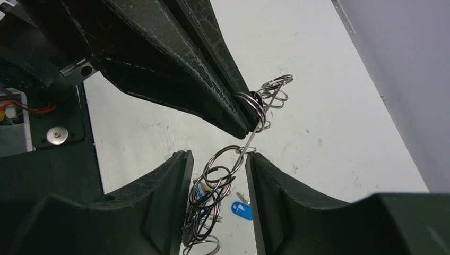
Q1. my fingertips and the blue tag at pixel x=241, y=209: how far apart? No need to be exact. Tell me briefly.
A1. About 0.29 m straight-line.

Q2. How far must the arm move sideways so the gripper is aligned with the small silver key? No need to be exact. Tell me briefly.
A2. I'd say 0.03 m to the right.

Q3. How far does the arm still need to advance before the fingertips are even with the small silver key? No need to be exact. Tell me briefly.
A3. It's 0.09 m.

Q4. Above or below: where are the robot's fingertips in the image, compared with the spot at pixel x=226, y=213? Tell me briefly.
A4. The robot's fingertips appear above the spot at pixel x=226, y=213 in the image.

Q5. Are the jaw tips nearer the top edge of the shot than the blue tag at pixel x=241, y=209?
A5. Yes.

